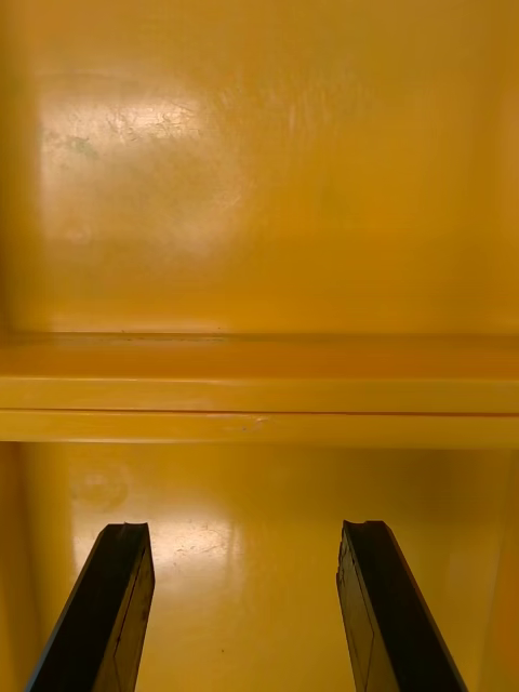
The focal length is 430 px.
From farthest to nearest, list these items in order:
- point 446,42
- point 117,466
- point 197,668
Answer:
point 197,668 → point 117,466 → point 446,42

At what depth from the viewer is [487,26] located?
0.203m

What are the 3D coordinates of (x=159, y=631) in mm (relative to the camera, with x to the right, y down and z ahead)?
(-61, 200, 284)

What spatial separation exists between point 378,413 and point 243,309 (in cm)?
9.4

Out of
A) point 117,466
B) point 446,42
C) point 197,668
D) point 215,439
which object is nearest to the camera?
point 215,439

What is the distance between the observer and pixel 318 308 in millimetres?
235

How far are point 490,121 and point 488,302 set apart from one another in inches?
3.64

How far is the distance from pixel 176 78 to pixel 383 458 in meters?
0.237

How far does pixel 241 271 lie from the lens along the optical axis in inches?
9.13

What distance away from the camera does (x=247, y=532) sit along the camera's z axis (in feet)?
0.870

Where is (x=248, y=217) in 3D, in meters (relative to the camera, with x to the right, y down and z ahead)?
(-0.001, -0.062, 0.226)

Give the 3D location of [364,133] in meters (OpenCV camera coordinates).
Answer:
(0.059, -0.103, 0.215)

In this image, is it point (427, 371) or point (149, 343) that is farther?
point (149, 343)

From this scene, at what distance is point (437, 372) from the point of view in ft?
0.608

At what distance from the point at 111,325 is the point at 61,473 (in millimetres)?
99

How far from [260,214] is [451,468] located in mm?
187

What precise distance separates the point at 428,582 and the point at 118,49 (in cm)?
35.7

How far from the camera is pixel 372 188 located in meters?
0.221

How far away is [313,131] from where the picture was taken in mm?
215

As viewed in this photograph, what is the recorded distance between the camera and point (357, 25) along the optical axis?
0.204 m

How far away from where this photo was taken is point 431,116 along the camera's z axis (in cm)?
21.2

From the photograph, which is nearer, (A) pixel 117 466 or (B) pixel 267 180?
(B) pixel 267 180

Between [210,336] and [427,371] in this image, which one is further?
[210,336]
